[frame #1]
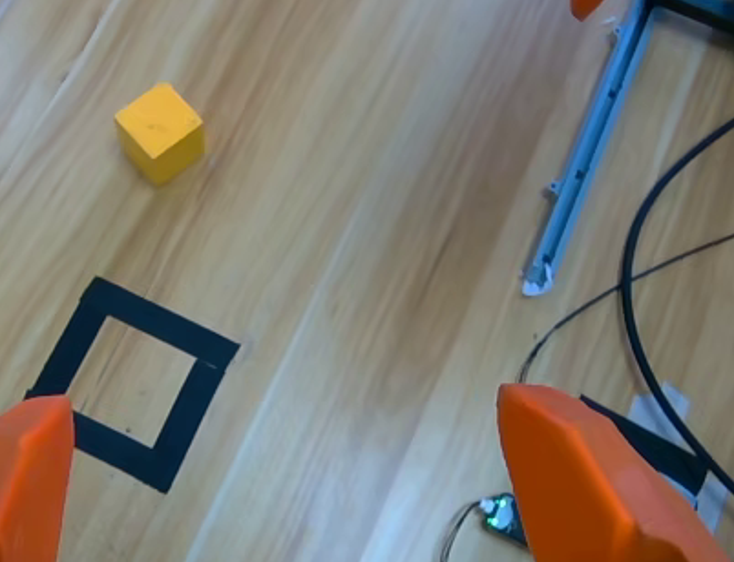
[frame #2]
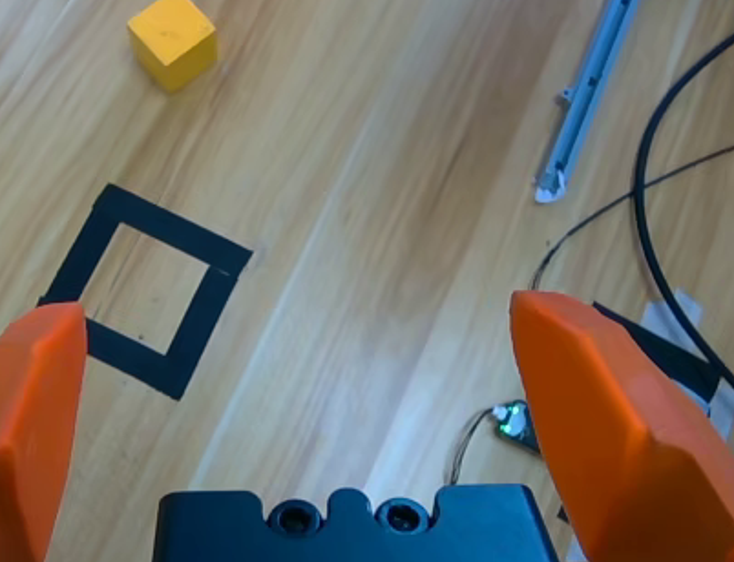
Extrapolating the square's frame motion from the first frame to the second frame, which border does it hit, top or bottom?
top

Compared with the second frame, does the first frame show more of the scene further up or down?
up

